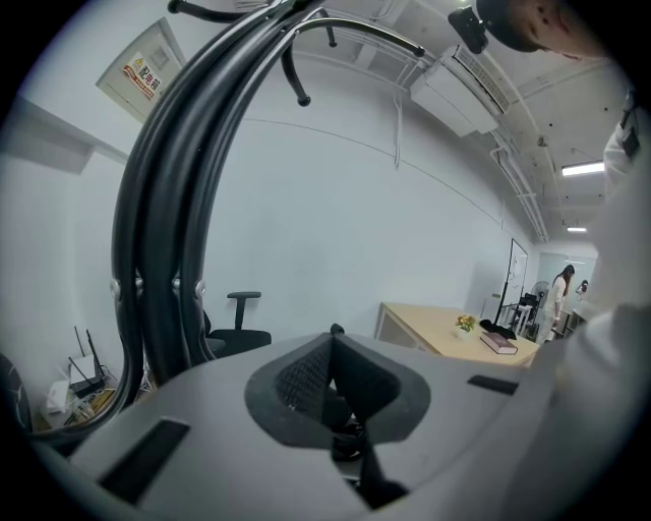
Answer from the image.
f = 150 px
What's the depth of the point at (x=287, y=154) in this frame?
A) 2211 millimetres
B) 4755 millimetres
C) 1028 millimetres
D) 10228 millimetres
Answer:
C)
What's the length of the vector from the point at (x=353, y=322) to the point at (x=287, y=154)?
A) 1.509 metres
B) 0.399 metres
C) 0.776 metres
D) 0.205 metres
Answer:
A)
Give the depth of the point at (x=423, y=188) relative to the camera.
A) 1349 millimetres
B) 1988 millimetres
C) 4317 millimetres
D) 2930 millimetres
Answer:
A)
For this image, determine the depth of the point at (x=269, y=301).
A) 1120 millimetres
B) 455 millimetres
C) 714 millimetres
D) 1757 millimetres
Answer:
A)
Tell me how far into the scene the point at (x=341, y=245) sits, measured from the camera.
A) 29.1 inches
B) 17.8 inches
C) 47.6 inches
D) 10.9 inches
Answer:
C)
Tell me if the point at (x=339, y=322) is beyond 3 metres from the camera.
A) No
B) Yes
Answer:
A)
